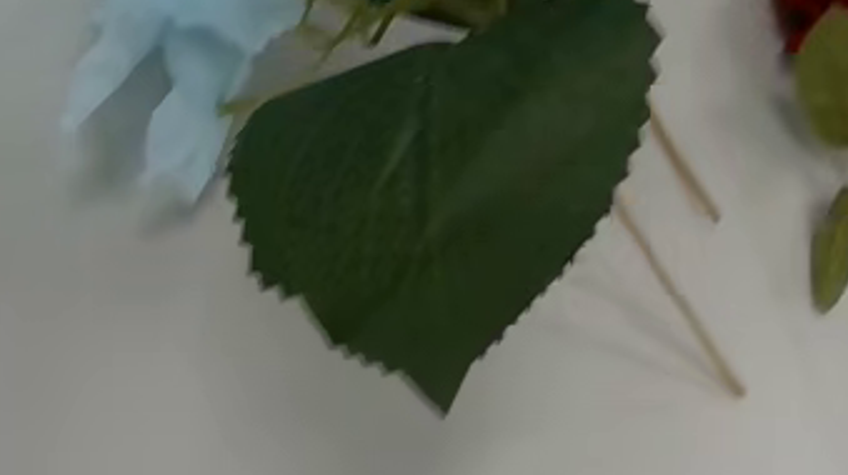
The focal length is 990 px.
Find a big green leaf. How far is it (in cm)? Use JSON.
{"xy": [418, 211], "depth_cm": 17.8}
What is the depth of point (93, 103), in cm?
21.7
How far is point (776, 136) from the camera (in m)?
0.412
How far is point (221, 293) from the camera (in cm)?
24.9
